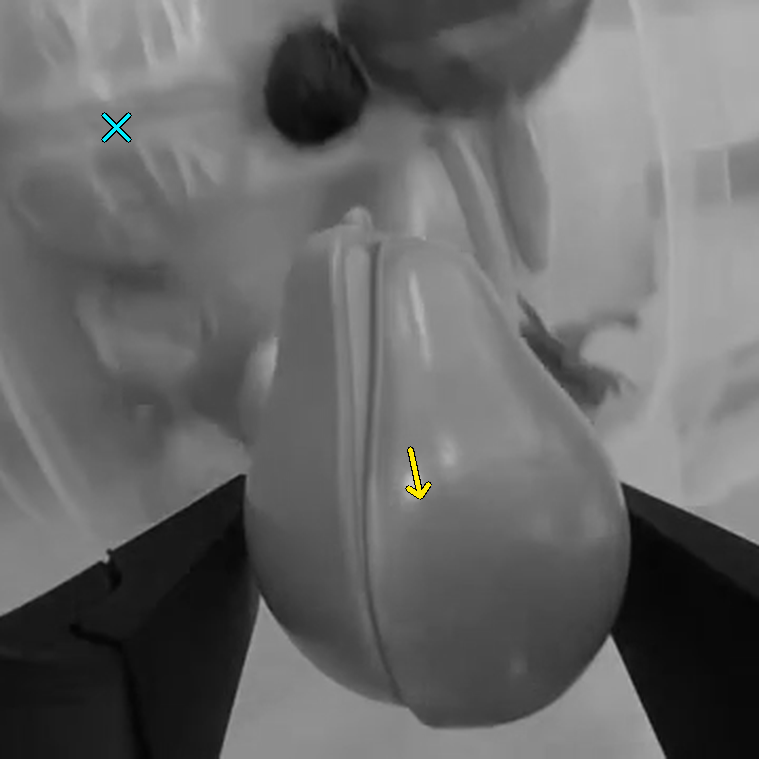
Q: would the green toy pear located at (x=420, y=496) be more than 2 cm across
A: Yes.
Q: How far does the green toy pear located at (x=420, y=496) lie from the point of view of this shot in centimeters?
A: 7.5 cm, roughly.
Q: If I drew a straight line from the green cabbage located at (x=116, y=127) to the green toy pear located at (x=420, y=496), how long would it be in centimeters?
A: My estimate is 8.2 cm.
